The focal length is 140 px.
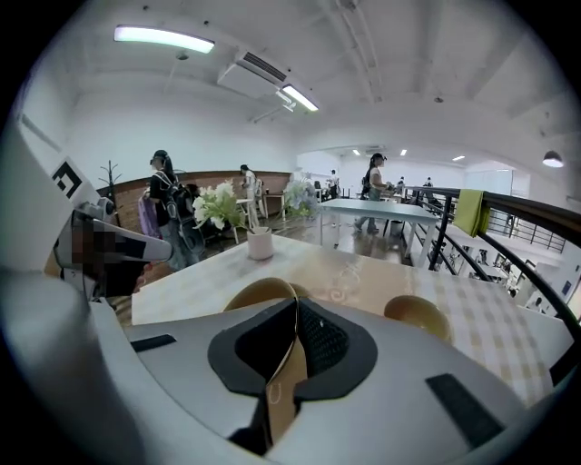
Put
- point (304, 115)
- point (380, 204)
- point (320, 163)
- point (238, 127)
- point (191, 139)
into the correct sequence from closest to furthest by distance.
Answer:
point (380, 204) < point (191, 139) < point (238, 127) < point (304, 115) < point (320, 163)

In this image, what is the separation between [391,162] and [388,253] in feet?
11.64

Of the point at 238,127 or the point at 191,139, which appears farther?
the point at 238,127

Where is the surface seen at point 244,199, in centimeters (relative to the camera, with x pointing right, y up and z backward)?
(-101.5, 63.2, -258.3)

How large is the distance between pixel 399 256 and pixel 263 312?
2223 millimetres

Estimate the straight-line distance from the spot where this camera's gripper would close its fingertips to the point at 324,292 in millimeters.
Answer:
216

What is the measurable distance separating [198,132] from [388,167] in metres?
5.18

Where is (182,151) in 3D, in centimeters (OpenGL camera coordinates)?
(-208.9, 148.1, -189.1)

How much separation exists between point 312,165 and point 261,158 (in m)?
2.10

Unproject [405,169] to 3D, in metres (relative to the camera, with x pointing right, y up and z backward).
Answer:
(3.418, 1.934, -3.391)

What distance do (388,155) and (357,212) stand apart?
13.178 feet

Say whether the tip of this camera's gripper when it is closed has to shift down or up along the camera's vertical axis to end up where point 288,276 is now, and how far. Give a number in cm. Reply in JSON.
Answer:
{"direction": "down", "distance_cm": 6.8}

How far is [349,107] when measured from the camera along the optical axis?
112.10 inches

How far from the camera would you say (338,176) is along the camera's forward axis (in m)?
4.87

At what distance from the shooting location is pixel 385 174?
12.549ft

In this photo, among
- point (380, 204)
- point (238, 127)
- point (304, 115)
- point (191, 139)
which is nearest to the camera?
point (380, 204)

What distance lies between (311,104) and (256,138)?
1.58 m

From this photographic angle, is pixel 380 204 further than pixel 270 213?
No

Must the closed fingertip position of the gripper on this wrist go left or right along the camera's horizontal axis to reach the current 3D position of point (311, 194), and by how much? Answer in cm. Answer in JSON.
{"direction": "right", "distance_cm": 5.4}

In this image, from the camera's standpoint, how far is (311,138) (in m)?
3.80

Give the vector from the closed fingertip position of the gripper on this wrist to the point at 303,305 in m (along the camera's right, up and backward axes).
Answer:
(0.013, -0.002, 0.013)

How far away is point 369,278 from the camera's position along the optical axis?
0.32 m

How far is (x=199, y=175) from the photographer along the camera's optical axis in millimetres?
2249

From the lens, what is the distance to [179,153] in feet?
6.07

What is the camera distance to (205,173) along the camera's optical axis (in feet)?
7.69

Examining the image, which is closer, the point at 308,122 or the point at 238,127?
the point at 238,127

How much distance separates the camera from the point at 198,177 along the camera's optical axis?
7.352 feet
